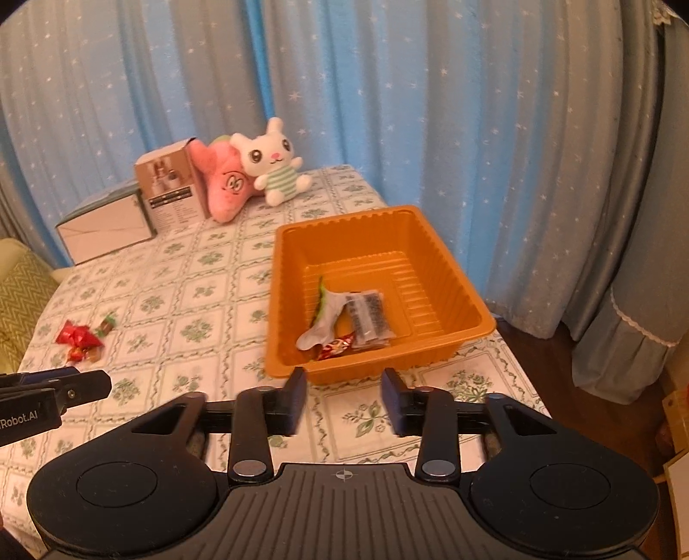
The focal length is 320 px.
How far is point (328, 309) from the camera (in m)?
0.381
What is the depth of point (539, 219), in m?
0.964
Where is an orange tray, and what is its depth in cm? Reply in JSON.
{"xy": [448, 258], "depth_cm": 36.6}
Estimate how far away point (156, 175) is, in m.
0.598
